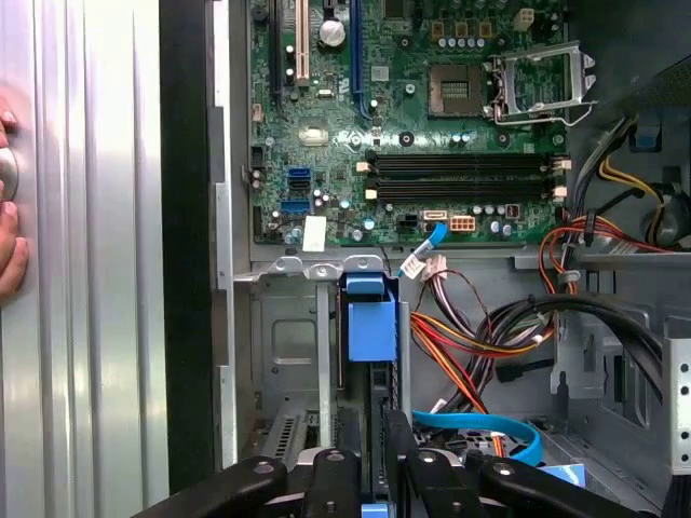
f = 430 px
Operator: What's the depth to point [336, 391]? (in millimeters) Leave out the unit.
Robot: 194
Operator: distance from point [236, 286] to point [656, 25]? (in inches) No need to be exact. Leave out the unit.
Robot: 11
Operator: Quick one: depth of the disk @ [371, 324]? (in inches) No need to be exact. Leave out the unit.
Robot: 7
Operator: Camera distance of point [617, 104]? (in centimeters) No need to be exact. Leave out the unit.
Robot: 29
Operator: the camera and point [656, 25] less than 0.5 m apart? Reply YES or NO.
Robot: YES
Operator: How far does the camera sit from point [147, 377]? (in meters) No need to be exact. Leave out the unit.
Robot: 0.35
